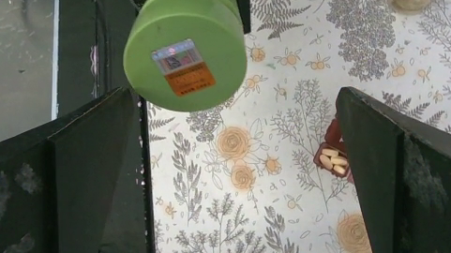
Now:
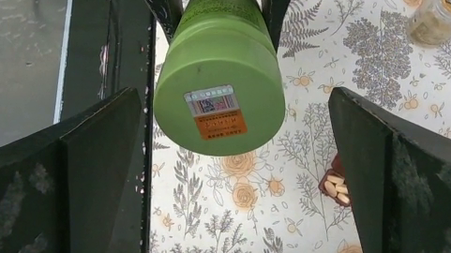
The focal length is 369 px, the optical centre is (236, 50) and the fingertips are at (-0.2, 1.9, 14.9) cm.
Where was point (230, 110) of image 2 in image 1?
[195, 63]
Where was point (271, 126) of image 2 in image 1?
[237, 75]
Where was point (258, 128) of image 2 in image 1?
[225, 79]
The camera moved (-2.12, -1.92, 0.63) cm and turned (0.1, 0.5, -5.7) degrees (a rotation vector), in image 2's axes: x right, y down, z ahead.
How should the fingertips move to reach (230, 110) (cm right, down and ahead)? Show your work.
Same point in image 1: (195, 63)
Lens distortion: small
Without the rotation = (195, 63) rotated by (-0.1, -0.5, 5.7) degrees = (191, 59)
Parallax in y = 59 - 110 = -51 px
Pixels from centre = 59 - 50 = 9 px
Depth = (focal length * move down - pixels from centre * move ahead) / parallax = (369 * (-1.92) - 9 * 0.63) / (-51) = (-708.48 - 5.67) / (-51) = -714.15 / (-51) = 14.0 cm
Right of the camera = (x - centre x) * depth / focal length = (230 - 236) * 14.0 / 369 = -0.2 cm
Down from the camera = (y - centre y) * depth / focal length = (110 - 50) * 14.0 / 369 = 2.3 cm
Offset = (right, down, depth) - fingertips = (-0.2, 2.3, 14.0) - (-0.2, 1.9, 14.9) = (0.0, 0.4, -0.9) cm
Is that point where the fingertips would close? yes
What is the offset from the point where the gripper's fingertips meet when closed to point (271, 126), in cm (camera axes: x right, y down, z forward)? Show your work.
Same point in image 1: (237, 75)
Lens distortion: small
Without the rotation = (237, 75) rotated by (-0.1, -0.5, 5.7) degrees = (231, 75)
Parallax in y = 75 - 126 = -51 px
Pixels from centre = 75 - 50 = 25 px
Depth = (focal length * move down - pixels from centre * move ahead) / parallax = (369 * (-1.92) - 25 * 0.63) / (-51) = (-708.48 - 15.75) / (-51) = -724.23 / (-51) = 14.2 cm
Right of the camera = (x - centre x) * depth / focal length = (271 - 236) * 14.2 / 369 = 1.3 cm
Down from the camera = (y - centre y) * depth / focal length = (126 - 50) * 14.2 / 369 = 2.9 cm
Offset = (right, down, depth) - fingertips = (1.3, 2.9, 14.2) - (-0.2, 1.9, 14.9) = (1.5, 1.0, -0.7) cm
Is that point where the fingertips would close? yes
